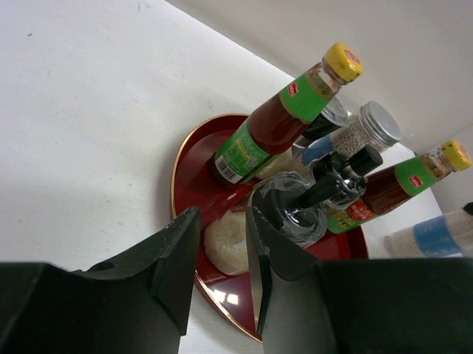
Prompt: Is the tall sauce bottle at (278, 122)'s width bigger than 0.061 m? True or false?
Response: false

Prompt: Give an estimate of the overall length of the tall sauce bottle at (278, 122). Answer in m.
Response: 0.19 m

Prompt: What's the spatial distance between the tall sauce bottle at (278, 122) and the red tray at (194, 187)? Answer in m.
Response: 0.12 m

